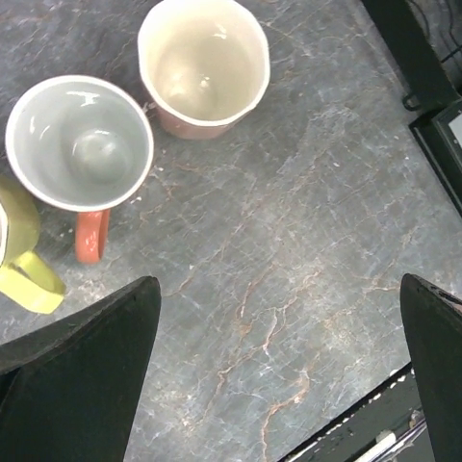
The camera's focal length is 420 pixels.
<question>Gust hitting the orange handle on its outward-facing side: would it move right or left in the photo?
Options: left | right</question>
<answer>right</answer>
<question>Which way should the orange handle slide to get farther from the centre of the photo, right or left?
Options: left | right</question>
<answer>left</answer>
